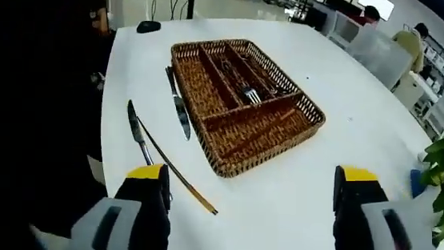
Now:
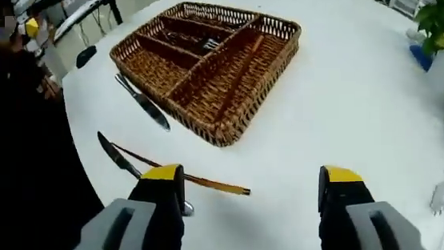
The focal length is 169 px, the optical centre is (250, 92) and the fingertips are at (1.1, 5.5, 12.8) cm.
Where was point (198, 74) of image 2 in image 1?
[231, 116]
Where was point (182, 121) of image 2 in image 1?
[201, 141]
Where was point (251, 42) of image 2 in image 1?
[283, 111]
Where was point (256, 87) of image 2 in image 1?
[265, 152]
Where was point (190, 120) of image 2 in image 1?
[208, 146]
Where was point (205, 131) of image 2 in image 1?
[214, 160]
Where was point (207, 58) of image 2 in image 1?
[244, 109]
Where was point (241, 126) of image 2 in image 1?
[239, 170]
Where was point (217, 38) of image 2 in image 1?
[259, 92]
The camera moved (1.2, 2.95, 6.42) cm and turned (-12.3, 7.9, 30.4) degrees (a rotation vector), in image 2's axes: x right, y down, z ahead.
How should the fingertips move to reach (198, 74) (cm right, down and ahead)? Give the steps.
Match in image 1: (231, 116)
Lens distortion: small
Without the rotation = (231, 116) rotated by (12.3, -7.9, -30.4) degrees = (214, 94)
Parallax in y = 94 - 74 = 20 px
Pixels from centre = 94 - 92 = 2 px
Depth = (focal length * move down - pixels from centre * move ahead) / parallax = (169 * 2.95 - 2 * 6.42) / 20 = (498.55 - 12.84) / 20 = 485.71 / 20 = 24.3 cm
Right of the camera ≈ -7.7 cm
Down from the camera ≈ -2.5 cm
From the fingertips = (right, down, depth) - fingertips = (-7.7, -2.5, 24.3) - (1.1, 5.5, 12.8) = (-8.8, -8.0, 11.5) cm
Between the fingers? no
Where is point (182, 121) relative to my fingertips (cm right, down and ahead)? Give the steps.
Match in image 1: (201, 141)
Lens distortion: too large to triangulate
Depth by eye ≈ 21.6 cm
Right of the camera ≈ -9.3 cm
Down from the camera ≈ 4.0 cm
From the fingertips = (right, down, depth) - fingertips = (-9.3, 4.0, 21.6) - (1.1, 5.5, 12.8) = (-10.4, -1.5, 8.8) cm
Between the fingers? no
